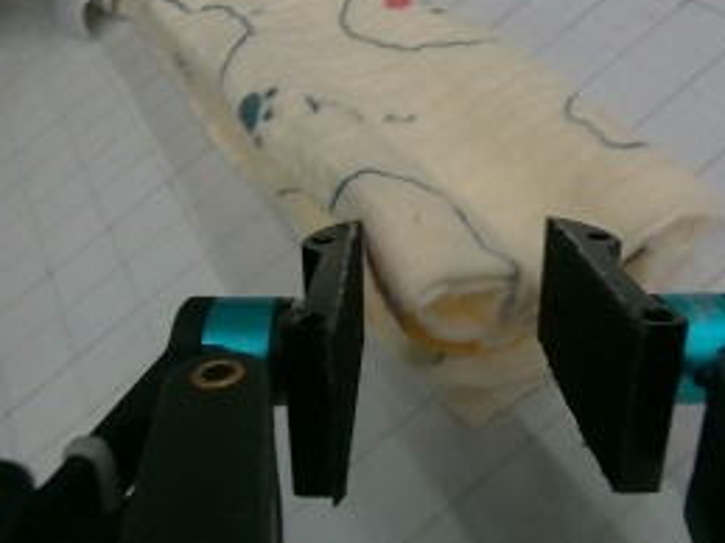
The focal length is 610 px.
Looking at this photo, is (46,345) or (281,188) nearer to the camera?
(281,188)

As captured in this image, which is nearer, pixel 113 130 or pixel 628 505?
pixel 628 505

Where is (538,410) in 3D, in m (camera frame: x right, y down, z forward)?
(0.034, 0.027, 0.117)

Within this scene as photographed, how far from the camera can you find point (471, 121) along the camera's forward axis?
0.143 meters

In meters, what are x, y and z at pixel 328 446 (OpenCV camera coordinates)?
(-0.004, 0.021, 0.074)

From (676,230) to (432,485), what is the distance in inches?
2.55

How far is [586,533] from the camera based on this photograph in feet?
0.340

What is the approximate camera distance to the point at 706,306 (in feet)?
0.251

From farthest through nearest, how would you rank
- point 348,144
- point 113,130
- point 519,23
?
point 113,130 → point 519,23 → point 348,144

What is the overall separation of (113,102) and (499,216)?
0.179 metres

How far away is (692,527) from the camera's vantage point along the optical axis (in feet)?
0.234

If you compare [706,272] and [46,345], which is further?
[46,345]

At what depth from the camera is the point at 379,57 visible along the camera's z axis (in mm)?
163

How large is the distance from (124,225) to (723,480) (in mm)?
179

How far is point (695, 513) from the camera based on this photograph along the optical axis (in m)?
0.071

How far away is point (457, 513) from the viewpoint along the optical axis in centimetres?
11.4

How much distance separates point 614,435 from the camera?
2.91 inches

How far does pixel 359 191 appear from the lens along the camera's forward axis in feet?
0.369

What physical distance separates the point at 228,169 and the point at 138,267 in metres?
0.040

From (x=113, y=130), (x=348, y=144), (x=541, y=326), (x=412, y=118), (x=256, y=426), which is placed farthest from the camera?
(x=113, y=130)

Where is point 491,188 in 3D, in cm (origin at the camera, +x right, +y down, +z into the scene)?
(2.7, -1.8, 12.8)

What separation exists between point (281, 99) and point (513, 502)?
107 mm

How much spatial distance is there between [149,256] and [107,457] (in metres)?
0.125
